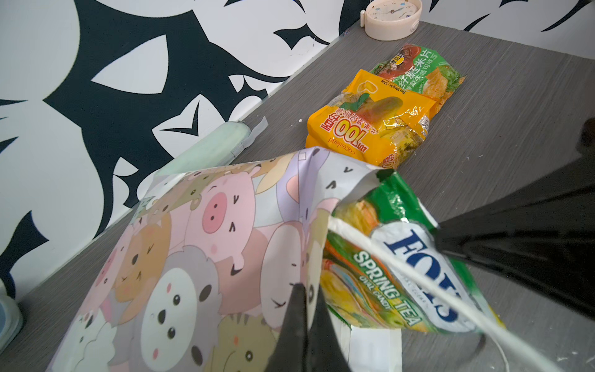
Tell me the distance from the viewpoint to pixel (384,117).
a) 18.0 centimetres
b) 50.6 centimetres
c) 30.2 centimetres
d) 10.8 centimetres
c

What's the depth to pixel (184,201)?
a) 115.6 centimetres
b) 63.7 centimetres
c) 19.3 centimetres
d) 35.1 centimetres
c

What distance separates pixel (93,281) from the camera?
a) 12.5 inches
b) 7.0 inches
a

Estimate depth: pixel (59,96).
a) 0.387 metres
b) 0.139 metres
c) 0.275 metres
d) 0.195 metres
c

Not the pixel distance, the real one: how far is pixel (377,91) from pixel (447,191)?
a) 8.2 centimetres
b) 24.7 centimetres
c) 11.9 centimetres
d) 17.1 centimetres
d

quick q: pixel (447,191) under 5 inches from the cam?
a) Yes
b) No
b

